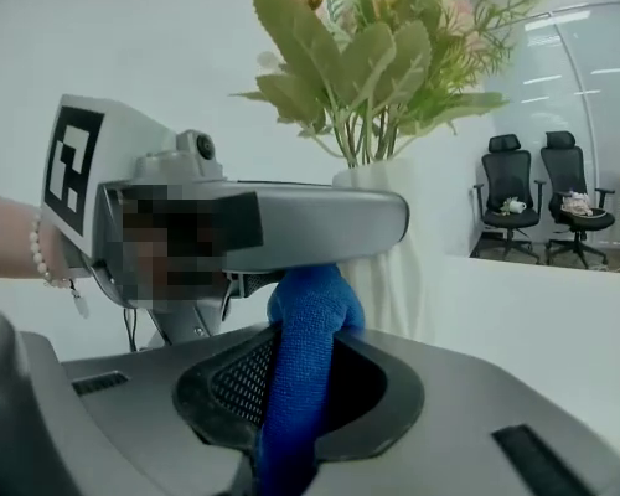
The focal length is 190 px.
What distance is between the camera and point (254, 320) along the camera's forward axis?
416mm

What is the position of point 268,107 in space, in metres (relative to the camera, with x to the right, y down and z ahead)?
(-0.109, -0.361, 0.399)

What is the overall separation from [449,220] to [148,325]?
5.055 feet

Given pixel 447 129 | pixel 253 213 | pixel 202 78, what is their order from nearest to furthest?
pixel 253 213, pixel 202 78, pixel 447 129

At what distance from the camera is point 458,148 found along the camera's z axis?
3.832ft

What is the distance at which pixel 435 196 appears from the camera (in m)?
0.937

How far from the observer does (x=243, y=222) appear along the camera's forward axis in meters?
0.064

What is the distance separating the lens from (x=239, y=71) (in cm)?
34.0

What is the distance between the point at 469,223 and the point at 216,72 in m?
2.052

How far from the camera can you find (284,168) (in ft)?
1.471

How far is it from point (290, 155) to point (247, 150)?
11.5 centimetres

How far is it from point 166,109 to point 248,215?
457 mm

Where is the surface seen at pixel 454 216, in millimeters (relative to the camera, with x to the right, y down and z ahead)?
(1051, -208, 1150)

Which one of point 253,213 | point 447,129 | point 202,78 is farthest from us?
point 447,129

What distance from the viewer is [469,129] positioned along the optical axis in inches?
55.30

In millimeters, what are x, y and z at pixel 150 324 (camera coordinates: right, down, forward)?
(-332, 169, 315)

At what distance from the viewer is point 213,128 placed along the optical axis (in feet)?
1.128

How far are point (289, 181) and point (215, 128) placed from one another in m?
0.222

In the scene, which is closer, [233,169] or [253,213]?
[253,213]

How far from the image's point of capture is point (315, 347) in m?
0.076

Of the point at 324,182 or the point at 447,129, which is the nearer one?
the point at 324,182

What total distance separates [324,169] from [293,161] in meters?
0.101
